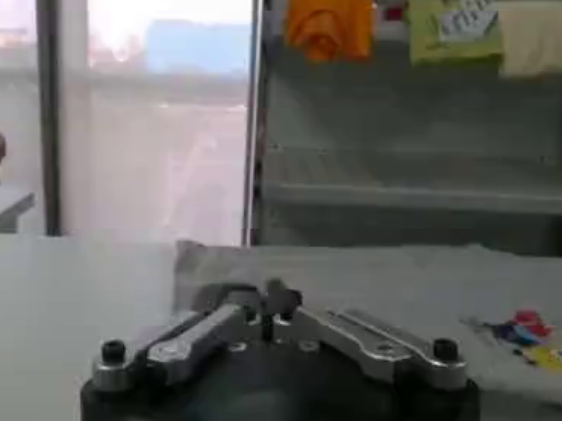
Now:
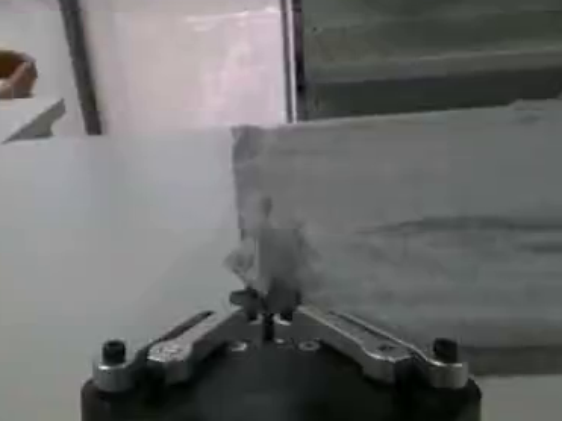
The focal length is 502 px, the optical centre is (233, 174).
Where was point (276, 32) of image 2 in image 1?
[241, 145]
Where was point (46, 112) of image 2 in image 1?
[15, 205]
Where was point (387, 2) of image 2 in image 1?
[342, 130]
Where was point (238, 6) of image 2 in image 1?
[208, 114]
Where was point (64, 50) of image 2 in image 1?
[36, 132]
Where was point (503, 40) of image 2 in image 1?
[441, 180]
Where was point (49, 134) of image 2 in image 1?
[15, 224]
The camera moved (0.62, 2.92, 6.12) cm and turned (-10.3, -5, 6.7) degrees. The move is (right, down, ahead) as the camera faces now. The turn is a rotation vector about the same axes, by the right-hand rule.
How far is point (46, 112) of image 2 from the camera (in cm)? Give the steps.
Same point in image 1: (15, 205)
Lens distortion: small
Corrected for the turn = (15, 205) rotated by (10.3, 5, -6.7) degrees = (65, 137)
Parallax in y = 137 − 112 = 25 px
Pixels from centre = 137 − 174 = -37 px
Depth = (focal length × move down − pixels from centre × move ahead) / parallax = (502 × 2.92 − (-37) × 6.12) / 25 = (1465.84 − (-226.44)) / 25 = 1692.28 / 25 = 67.7 cm
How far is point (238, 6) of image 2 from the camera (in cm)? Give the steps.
Same point in image 1: (208, 114)
Lens distortion: small
Corrected for the turn = (208, 114) rotated by (10.3, 5, -6.7) degrees = (239, 21)
Parallax in y = 21 − 6 = 15 px
Pixels from centre = 21 − 174 = -153 px
Depth = (focal length × move down − pixels from centre × move ahead) / parallax = (502 × 2.92 − (-153) × 6.12) / 15 = (1465.84 − (-936.36)) / 15 = 2402.2 / 15 = 160.1 cm
